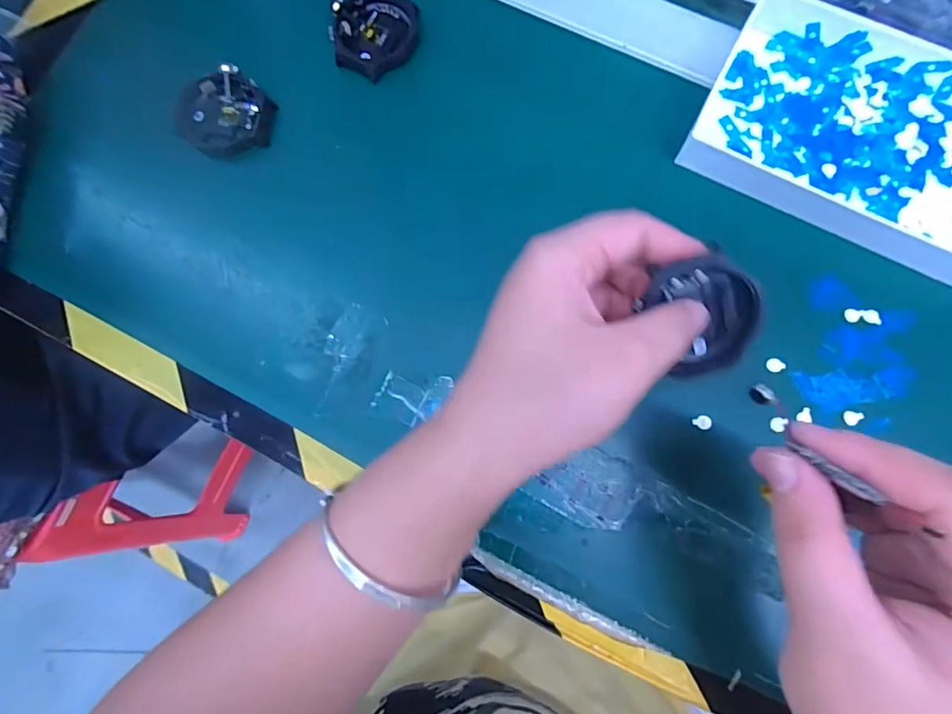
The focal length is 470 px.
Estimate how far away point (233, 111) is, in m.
0.272
